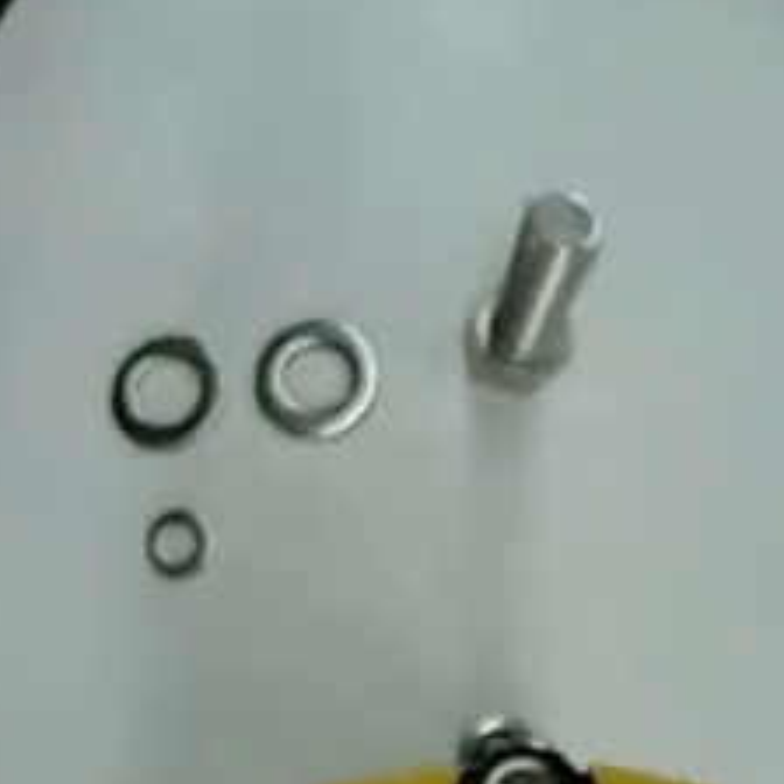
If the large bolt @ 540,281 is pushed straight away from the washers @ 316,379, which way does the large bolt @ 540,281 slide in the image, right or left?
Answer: right
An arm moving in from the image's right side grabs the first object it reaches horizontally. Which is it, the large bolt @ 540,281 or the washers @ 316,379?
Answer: the large bolt
